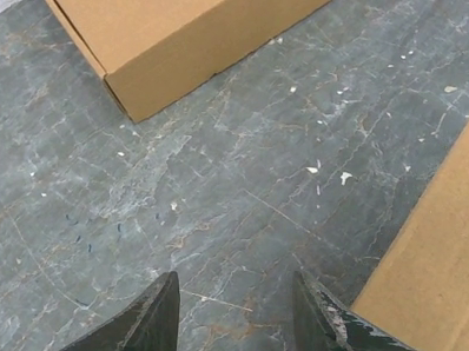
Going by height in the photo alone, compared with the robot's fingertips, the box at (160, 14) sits higher.
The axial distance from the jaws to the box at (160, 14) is 26.1 centimeters.
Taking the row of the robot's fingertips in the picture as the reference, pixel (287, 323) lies below it.
